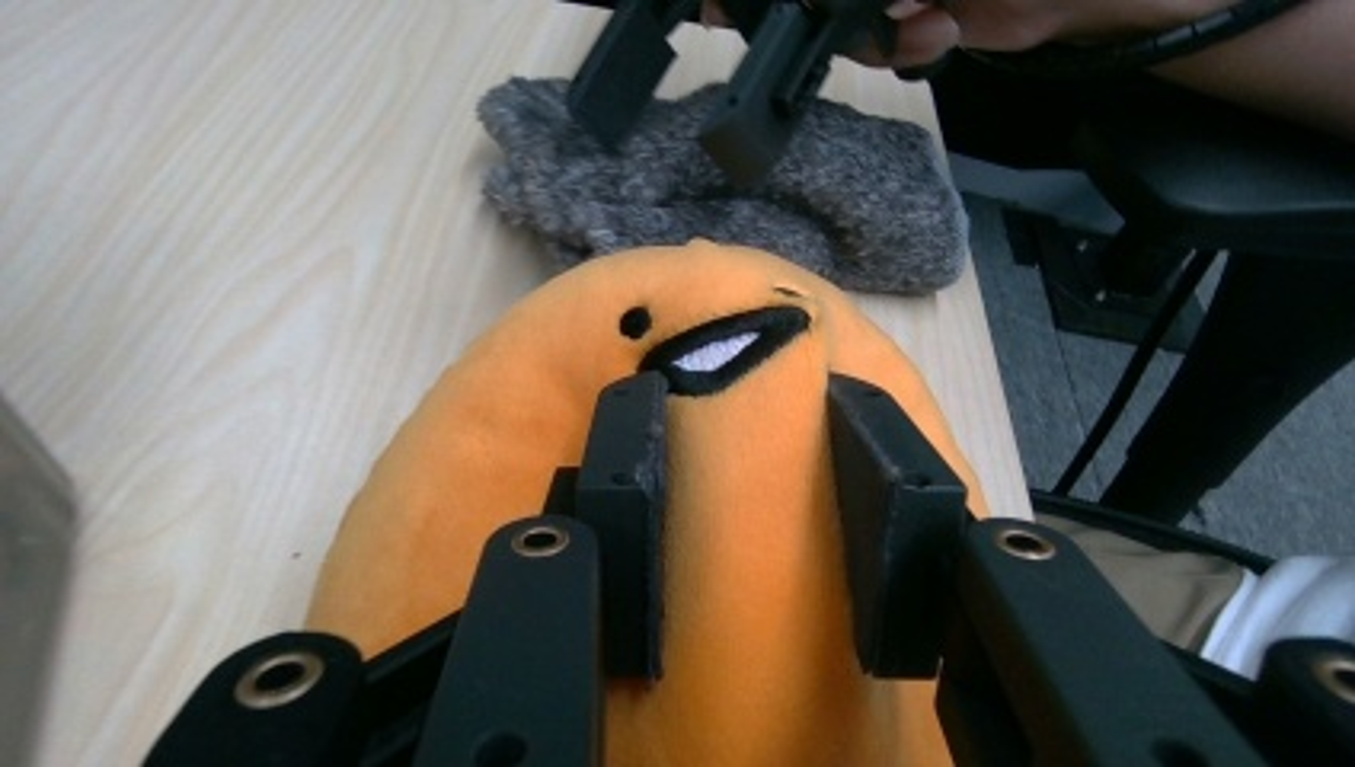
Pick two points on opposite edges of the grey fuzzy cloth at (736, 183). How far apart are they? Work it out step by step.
True span: about 16.4 cm
Endpoints: (504, 163), (959, 204)
Span in the image = sqrt((959 - 504)^2 + (204 - 163)^2) = 457 px
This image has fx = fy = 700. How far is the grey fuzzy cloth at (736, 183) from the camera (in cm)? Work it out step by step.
Distance = focal length * true span / span in the image = 700 * 16.4 / 457 = 25.1 cm
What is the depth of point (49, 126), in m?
0.268
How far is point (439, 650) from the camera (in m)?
0.067
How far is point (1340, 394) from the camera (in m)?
1.190
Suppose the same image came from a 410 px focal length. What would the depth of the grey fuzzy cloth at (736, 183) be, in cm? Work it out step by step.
Distance = focal length * true span / span in the image = 410 * 16.4 / 457 = 14.7 cm
